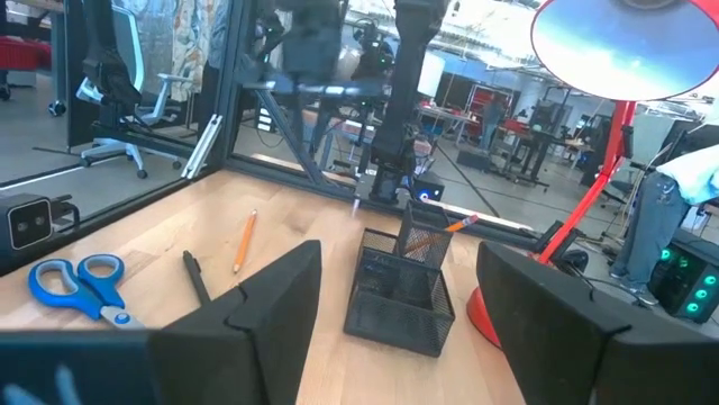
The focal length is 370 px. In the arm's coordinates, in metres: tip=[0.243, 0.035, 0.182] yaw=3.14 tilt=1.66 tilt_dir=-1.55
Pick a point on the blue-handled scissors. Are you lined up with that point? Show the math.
Blue-handled scissors: pixel (91, 297)
Where the gripper would land, going straight down: below the image
Gap right in the image ≈ -0.219 m
Gap up in the image ≈ 0.202 m
Image right, in the arm's axes = (cos(yaw), sin(yaw)) = (cos(3.14), sin(3.14)) = (-1.000, 0.002)
Image up, in the arm's axes = (-sin(yaw), cos(yaw)) = (-0.002, -1.000)
Move = gap right * image right + gap up * image up = -0.219 * (-1.000, 0.002) + 0.202 * (-0.002, -1.000) = (0.219, -0.202) m
New position = tip + move = (0.243, 0.035) + (0.219, -0.202) = (0.462, -0.167) m
Distance to move = sqrt(0.219^2 + (-0.202)^2) = 0.298 m
Lined up (within 0.02 m)? 0.298 >= 0.02, so no
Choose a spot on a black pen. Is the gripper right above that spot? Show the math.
Black pen: pixel (191, 262)
Where the gripper would land, going straight down: below the image
Gap right in the image ≈ -0.165 m
Gap up in the image ≈ 0.292 m
Image right, in the arm's axes = (cos(yaw), sin(yaw)) = (cos(3.14), sin(3.14)) = (-1.000, 0.002)
Image up, in the arm's axes = (-sin(yaw), cos(yaw)) = (-0.002, -1.000)
Move = gap right * image right + gap up * image up = -0.165 * (-1.000, 0.002) + 0.292 * (-0.002, -1.000) = (0.164, -0.292) m
New position = tip + move = (0.243, 0.035) + (0.164, -0.292) = (0.407, -0.257) m
Distance to move = sqrt(0.164^2 + (-0.292)^2) = 0.335 m
Lined up (within 0.02 m)? 0.335 >= 0.02, so no
